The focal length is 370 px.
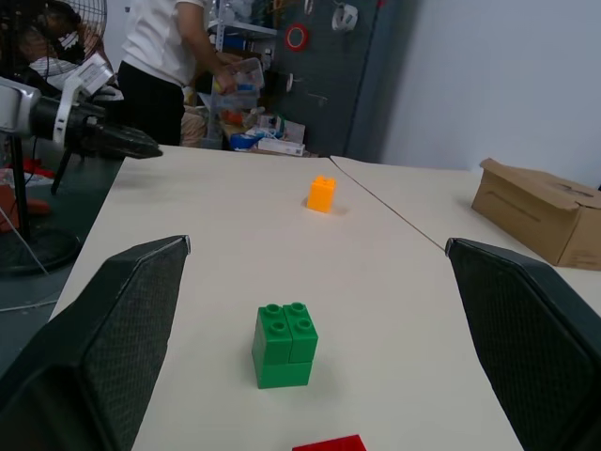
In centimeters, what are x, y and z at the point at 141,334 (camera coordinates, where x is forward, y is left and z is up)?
(7.0, 3.0, -2.1)

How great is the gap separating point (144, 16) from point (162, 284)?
1.301m

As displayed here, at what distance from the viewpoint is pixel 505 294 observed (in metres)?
0.075

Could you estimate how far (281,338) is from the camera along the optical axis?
0.211 meters

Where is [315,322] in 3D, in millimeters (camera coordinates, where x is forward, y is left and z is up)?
(284, -15, -76)

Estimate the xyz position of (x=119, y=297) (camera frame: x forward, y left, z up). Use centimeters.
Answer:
(6.3, 3.0, -1.3)

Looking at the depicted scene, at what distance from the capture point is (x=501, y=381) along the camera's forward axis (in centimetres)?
7.5

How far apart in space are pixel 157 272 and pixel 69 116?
0.422m

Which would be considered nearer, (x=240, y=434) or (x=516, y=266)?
(x=516, y=266)

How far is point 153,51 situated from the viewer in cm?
116.7

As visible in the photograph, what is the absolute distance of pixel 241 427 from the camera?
0.644ft

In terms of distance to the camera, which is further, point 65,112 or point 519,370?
point 65,112

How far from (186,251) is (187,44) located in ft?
4.254

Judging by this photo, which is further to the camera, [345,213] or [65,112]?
[345,213]

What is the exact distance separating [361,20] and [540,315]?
4.111ft

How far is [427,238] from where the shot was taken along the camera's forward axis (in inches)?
19.01

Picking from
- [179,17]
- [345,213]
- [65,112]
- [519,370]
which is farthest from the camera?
[179,17]

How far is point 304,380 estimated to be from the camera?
0.227m

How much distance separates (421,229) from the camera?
502mm

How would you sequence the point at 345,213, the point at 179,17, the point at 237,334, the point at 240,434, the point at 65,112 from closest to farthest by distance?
the point at 240,434
the point at 237,334
the point at 65,112
the point at 345,213
the point at 179,17

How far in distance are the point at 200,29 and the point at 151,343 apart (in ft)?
4.221

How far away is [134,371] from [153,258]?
2.2 centimetres

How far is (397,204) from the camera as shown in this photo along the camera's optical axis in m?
0.587
